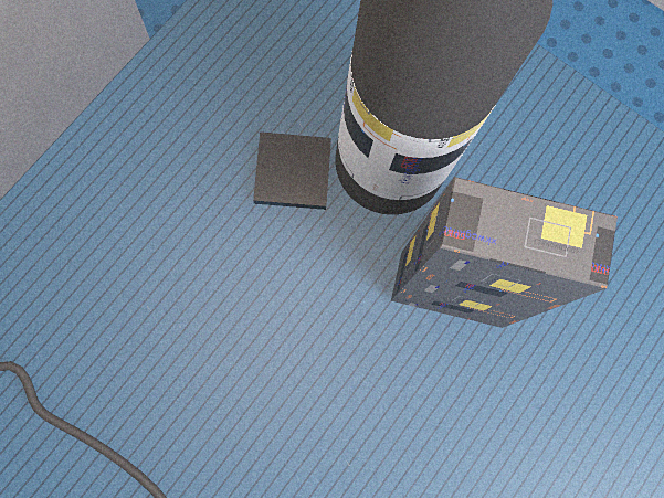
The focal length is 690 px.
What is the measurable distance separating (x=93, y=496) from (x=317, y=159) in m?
0.290

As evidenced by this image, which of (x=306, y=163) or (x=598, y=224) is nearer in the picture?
(x=598, y=224)

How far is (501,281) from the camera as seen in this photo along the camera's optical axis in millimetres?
378

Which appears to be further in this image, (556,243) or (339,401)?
(339,401)

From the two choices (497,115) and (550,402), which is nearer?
(550,402)

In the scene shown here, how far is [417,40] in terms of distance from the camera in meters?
0.299

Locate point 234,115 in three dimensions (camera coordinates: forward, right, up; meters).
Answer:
(0.544, -0.077, 0.106)

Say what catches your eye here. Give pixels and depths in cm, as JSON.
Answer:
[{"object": "box", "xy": [503, 255], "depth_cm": 34.3}, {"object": "tile", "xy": [292, 170], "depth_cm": 52.6}]

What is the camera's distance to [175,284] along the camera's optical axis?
0.511 meters

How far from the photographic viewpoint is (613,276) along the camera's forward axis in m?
0.531

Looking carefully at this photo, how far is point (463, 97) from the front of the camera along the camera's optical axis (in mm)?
331

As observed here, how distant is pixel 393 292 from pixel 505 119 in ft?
0.566

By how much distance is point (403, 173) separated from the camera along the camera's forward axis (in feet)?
1.441

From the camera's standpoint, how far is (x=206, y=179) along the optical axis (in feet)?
1.741

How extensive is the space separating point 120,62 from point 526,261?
1.085 m

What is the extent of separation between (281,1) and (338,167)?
0.157 m

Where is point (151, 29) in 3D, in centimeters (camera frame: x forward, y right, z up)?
(144.0, -37.6, 46.0)

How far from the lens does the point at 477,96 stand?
0.334 metres
